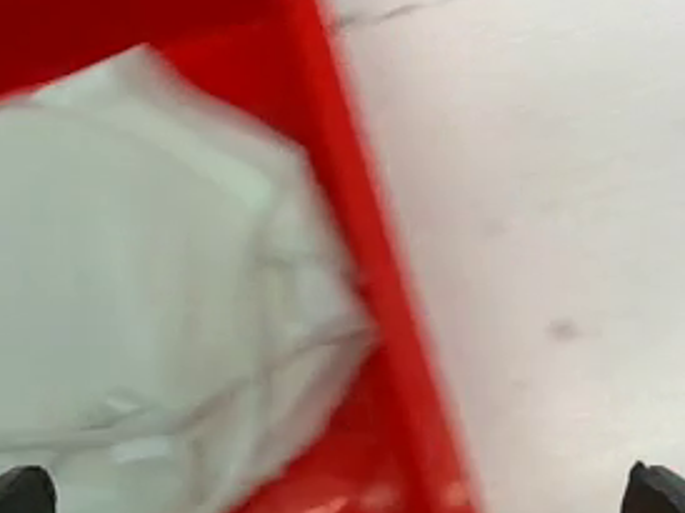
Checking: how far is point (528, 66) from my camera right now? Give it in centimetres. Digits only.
39.0
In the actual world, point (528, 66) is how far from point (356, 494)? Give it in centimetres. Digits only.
18.1
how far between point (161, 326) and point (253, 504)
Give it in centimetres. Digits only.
7.4
